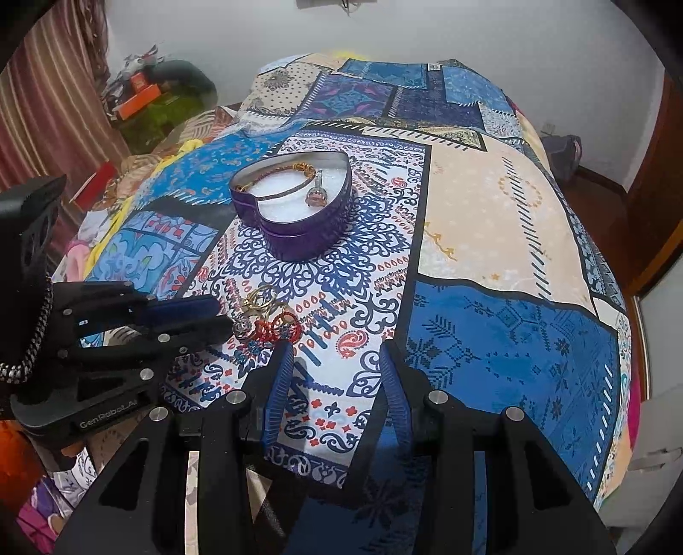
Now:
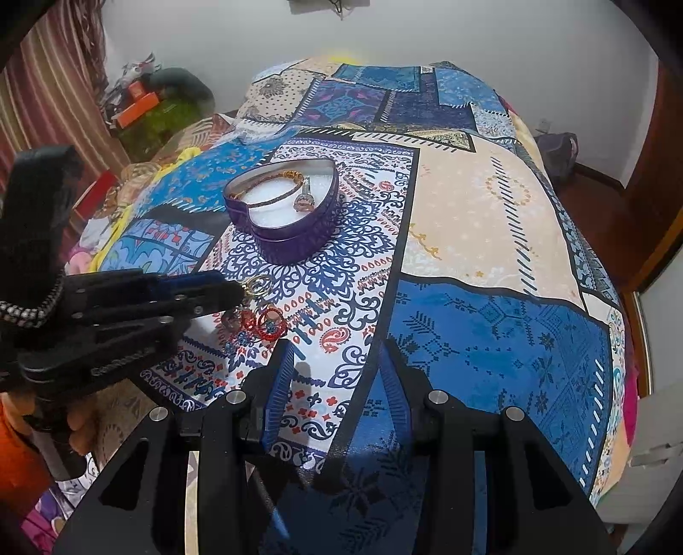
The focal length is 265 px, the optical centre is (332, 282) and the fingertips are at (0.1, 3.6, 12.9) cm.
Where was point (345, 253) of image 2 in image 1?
[359, 252]
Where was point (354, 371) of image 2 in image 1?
[373, 378]
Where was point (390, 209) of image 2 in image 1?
[404, 207]
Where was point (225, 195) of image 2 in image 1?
[231, 187]
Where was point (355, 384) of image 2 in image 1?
[375, 393]
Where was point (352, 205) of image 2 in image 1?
[364, 200]
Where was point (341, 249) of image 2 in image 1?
[355, 246]
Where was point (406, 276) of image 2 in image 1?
[423, 278]
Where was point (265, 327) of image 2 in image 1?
[279, 331]
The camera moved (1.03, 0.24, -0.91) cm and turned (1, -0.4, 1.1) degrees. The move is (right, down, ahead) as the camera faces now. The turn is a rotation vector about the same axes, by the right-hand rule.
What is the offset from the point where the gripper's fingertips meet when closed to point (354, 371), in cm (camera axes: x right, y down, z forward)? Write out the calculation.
Same point in image 1: (373, 378)
Lens distortion: too large to triangulate
Depth ≈ 12.6 cm
Right of the camera ≈ 1.1 cm
Down from the camera ≈ 4.4 cm
Offset = (right, down, depth) - fingertips = (1.1, 4.4, 12.6) - (0.1, 3.6, 12.9) = (1.0, 0.8, -0.3) cm
Between the fingers? yes
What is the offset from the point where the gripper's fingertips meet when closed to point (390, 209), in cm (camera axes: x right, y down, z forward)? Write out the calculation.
Same point in image 1: (404, 207)
Lens distortion: too large to triangulate
Depth ≈ 21.8 cm
Right of the camera ≈ 5.0 cm
Down from the camera ≈ -6.3 cm
Offset = (right, down, depth) - fingertips = (5.0, -6.3, 21.8) - (0.1, 3.6, 12.9) = (4.9, -9.9, 8.9) cm
Between the fingers? no
